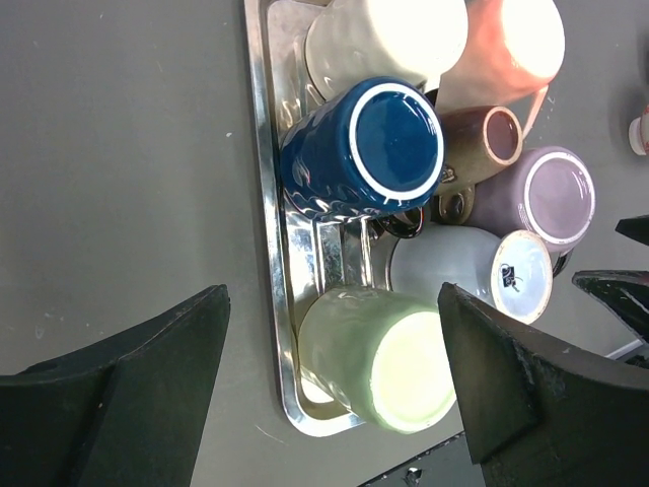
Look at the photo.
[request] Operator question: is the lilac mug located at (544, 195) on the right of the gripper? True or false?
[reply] true
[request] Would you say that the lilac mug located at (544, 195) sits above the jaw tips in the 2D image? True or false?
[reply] true
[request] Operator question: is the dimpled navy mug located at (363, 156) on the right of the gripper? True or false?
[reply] true
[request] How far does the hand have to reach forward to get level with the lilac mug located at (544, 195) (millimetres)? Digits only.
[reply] 140
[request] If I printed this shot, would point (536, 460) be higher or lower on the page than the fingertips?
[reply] lower
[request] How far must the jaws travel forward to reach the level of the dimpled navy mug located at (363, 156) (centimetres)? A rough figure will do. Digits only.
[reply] 10
